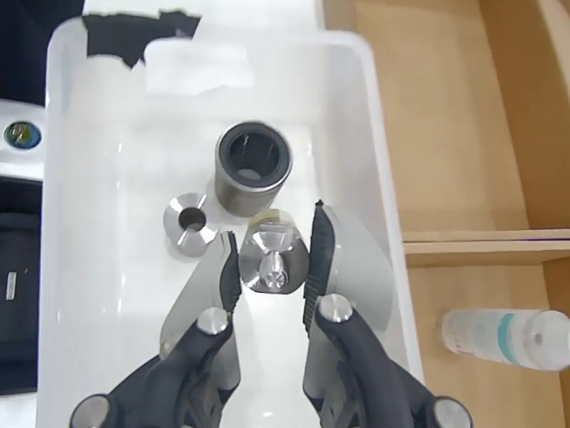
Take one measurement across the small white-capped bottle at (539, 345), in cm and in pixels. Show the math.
True size ~ 3.8 cm
Edges: (539, 369), (540, 310)
Apparent size = sqrt((540 - 539)**2 + (369 - 310)**2) = 59 px
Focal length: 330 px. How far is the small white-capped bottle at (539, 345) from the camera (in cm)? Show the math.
Depth = focal length * true size / apparent size = 330 * 3.8 / 59 = 21.3 cm
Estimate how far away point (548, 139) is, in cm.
31.0
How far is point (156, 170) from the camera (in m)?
0.275
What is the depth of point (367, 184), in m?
0.220
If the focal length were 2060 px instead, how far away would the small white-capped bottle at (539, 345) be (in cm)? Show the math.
Depth = focal length * true size / apparent size = 2060 * 3.8 / 59 = 132.7 cm
